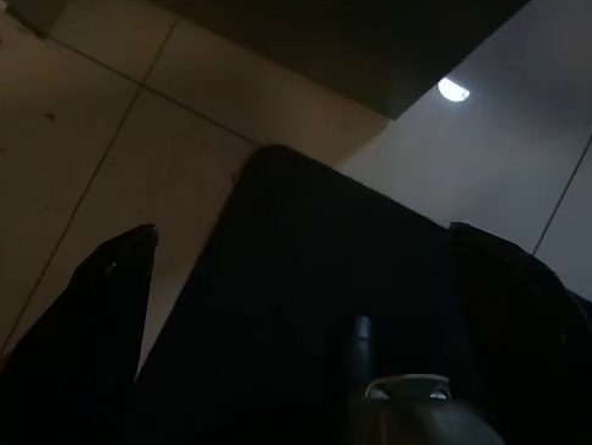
how far between the surface at (99, 151) and the surface at (161, 91)
=> 0.125 m
how far between the surface at (430, 147) and the surface at (201, 224)
=> 0.339 m
how far between the surface at (30, 275) and the surface at (383, 155)
=> 0.536 m
So how far away from us is the surface at (201, 224) in this picture?
=> 0.691 m
